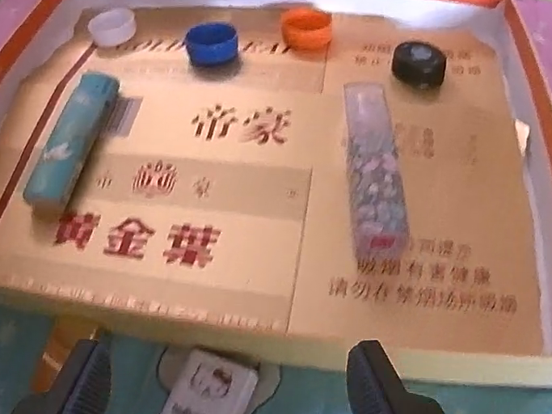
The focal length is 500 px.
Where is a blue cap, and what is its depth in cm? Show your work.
Location: (212, 44)
Endpoints: (184, 44), (238, 44)
Apparent size = 238 - 184 = 54 px
Physical size ≈ 3.0 cm
Depth = focal length · physical size / apparent size = 500 · 3.0 / 54 = 27.8 cm
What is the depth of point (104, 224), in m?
0.219
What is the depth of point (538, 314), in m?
0.172
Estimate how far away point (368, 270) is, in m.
0.193
